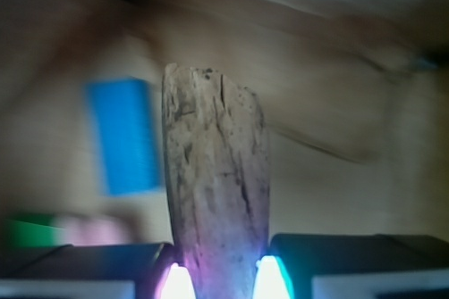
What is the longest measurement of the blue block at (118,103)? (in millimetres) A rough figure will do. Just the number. 58
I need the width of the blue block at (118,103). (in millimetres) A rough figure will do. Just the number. 28
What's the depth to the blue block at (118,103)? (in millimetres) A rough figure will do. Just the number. 151
